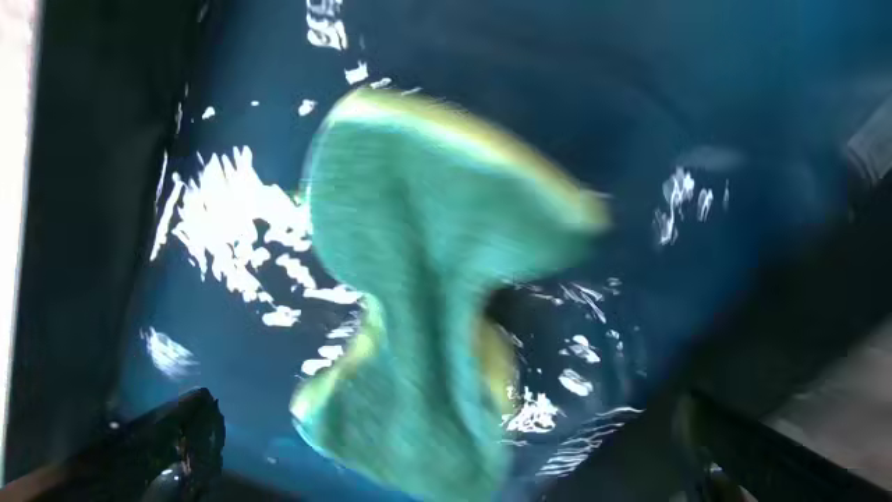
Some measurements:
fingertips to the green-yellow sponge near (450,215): 0.042 m
